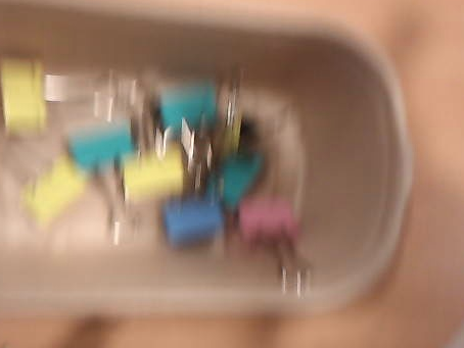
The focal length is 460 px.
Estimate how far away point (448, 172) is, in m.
0.238
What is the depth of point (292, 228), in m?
0.206
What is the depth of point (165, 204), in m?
0.200
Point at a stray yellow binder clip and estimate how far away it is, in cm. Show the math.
Position in the image: (21, 77)
Endpoints: (2, 97), (43, 94)
Apparent size = √((43 - 2)² + (97 - 94)²) = 41 px
Actual size ≈ 1.5 cm
Depth = focal length · actual size / apparent size = 460 · 1.5 / 41 = 16.8 cm
